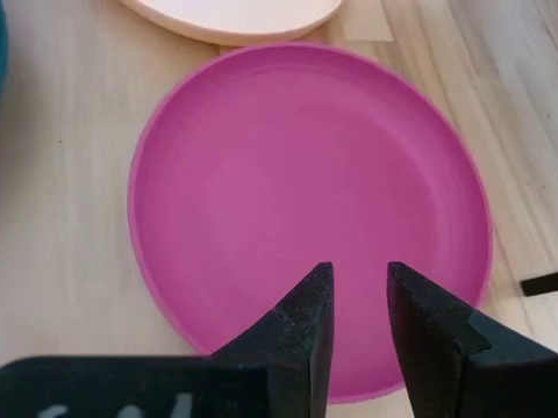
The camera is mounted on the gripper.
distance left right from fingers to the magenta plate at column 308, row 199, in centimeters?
left: 2.3
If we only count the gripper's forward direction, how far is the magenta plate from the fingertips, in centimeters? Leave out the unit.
10.9
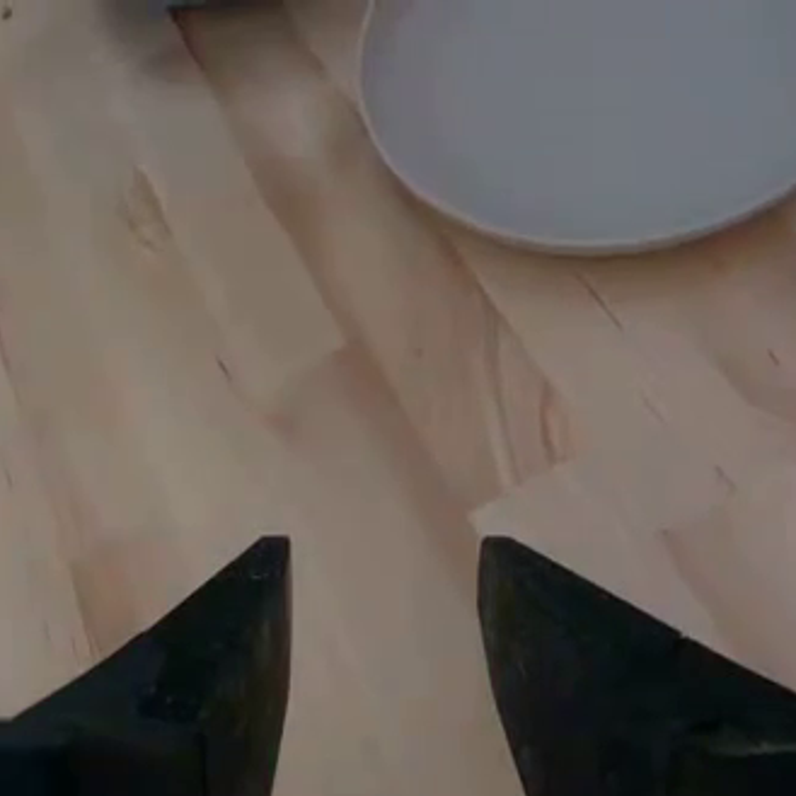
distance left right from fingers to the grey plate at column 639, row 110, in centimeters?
right: 10.3
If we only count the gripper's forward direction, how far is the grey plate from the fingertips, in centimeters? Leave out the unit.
21.3
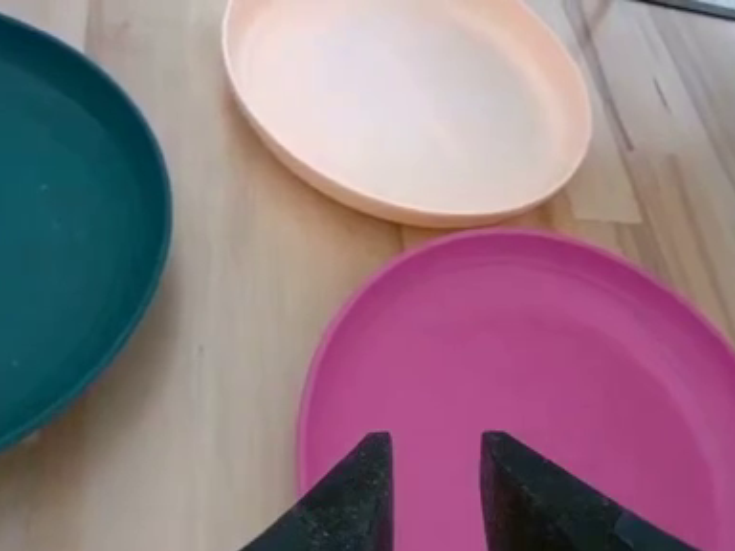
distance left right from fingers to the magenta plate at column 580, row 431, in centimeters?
right: 6.8
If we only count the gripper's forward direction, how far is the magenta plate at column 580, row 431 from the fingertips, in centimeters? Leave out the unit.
12.7
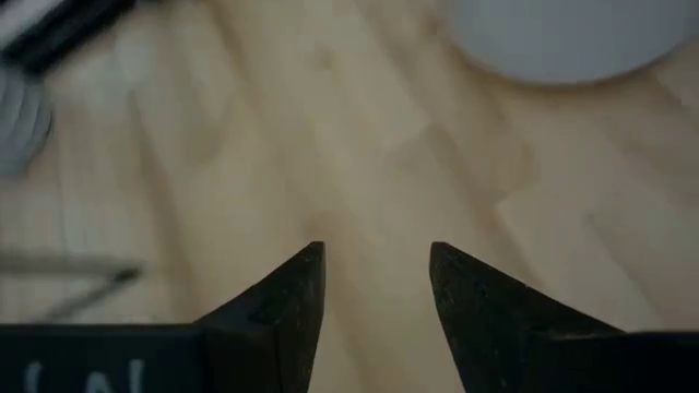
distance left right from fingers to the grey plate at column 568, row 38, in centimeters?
right: 15.3
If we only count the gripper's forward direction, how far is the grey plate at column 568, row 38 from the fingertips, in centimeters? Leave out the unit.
19.5
